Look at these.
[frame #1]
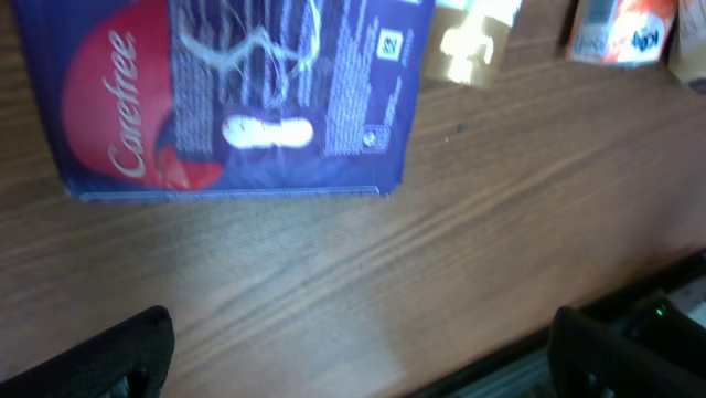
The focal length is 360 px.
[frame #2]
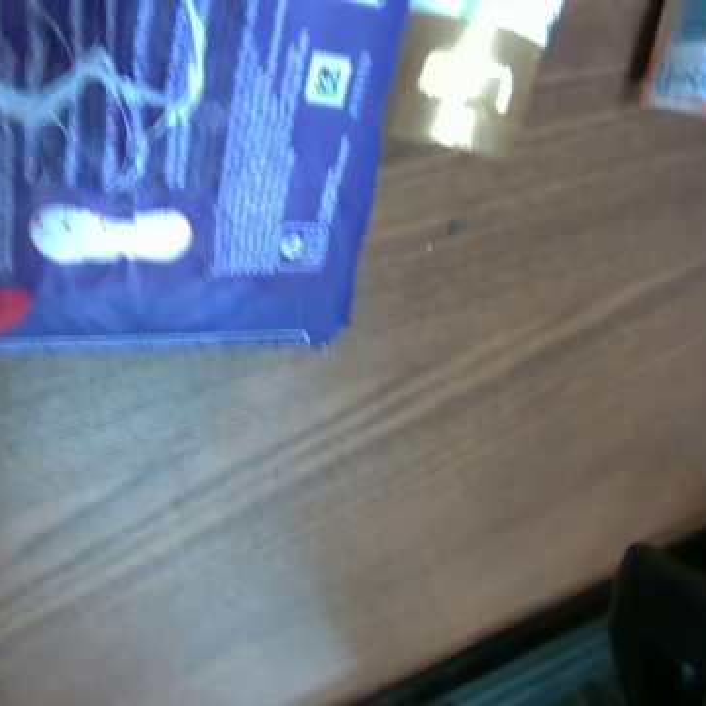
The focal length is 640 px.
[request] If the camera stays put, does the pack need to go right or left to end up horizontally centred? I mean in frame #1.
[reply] right
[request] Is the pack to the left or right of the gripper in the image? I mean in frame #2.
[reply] left
